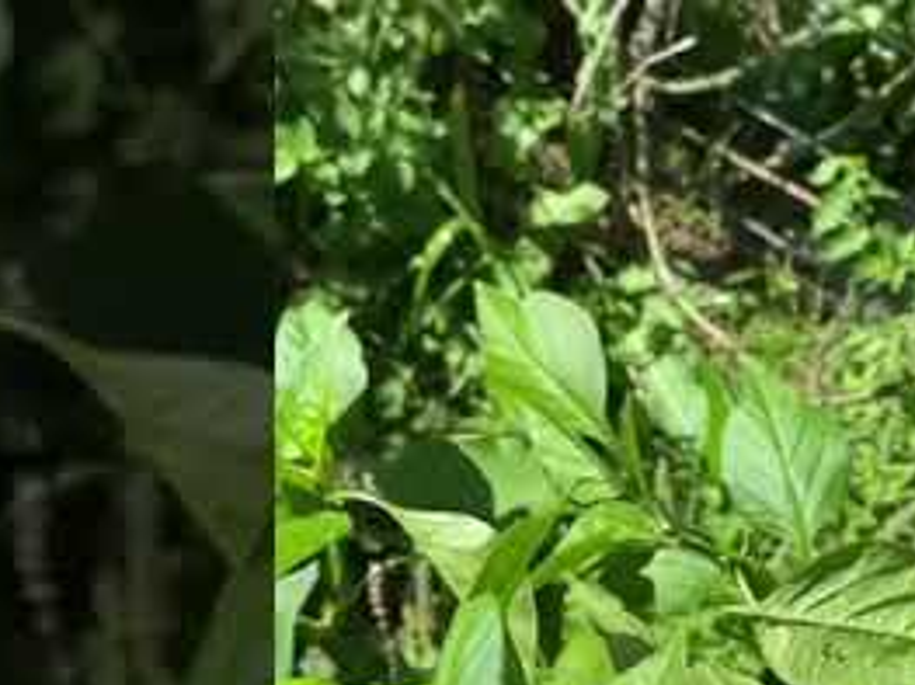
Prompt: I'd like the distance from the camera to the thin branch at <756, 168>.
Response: The thin branch at <756, 168> lies at roughly 267 centimetres from the camera.

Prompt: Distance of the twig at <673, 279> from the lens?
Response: The depth at the twig at <673, 279> is 268 centimetres.

